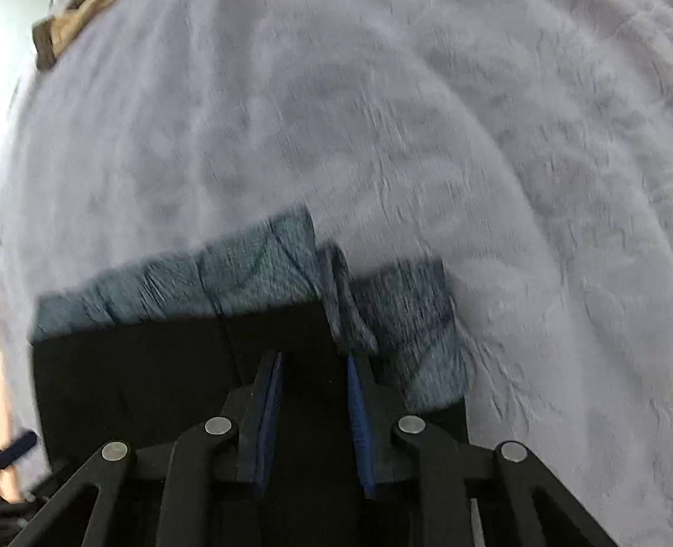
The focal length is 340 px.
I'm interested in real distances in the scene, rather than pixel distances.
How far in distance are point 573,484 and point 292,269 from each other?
184 millimetres

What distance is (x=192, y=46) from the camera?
215 mm

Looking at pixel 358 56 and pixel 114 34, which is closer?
pixel 358 56

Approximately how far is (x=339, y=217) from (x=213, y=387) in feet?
0.330

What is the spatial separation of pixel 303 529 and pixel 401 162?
6.88 inches

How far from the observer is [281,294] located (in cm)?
13.0

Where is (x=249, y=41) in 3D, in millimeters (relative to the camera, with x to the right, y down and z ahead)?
(-59, -164, 195)

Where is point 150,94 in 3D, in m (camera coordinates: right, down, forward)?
(-0.153, -0.151, 0.227)

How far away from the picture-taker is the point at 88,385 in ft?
0.532

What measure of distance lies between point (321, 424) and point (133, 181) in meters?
0.221

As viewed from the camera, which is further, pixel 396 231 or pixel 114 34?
pixel 114 34

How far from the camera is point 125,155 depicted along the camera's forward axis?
0.230 metres

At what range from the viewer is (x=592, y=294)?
133 mm

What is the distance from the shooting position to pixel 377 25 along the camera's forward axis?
0.167 m

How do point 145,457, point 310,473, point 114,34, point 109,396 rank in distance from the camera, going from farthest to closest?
1. point 114,34
2. point 109,396
3. point 310,473
4. point 145,457

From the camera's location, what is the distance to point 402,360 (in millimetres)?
128

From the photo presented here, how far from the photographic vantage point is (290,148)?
0.179 m

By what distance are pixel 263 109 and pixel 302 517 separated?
0.214 metres

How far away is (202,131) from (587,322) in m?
0.253

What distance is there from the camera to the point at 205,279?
0.139 m

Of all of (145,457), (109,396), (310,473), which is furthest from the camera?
(109,396)

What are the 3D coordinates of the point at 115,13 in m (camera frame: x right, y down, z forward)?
(-0.295, -0.357, 0.292)
